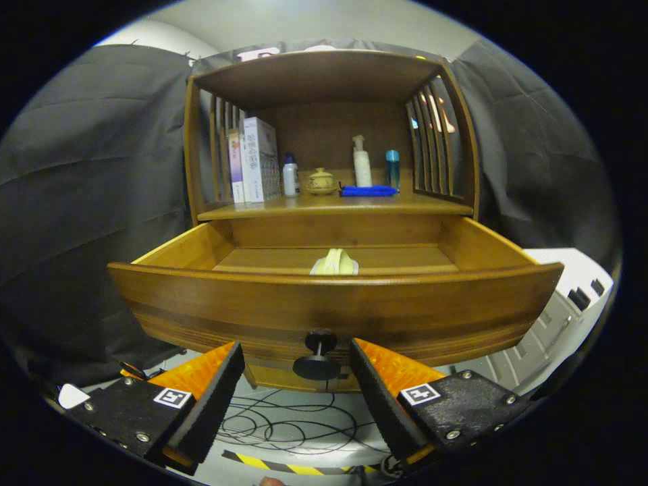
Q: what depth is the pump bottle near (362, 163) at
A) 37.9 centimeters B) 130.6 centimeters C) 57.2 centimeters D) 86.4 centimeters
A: C)
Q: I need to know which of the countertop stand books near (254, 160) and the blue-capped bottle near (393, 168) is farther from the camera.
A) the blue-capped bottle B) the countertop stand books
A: A)
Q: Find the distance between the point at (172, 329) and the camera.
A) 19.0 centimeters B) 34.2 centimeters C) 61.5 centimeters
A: A)
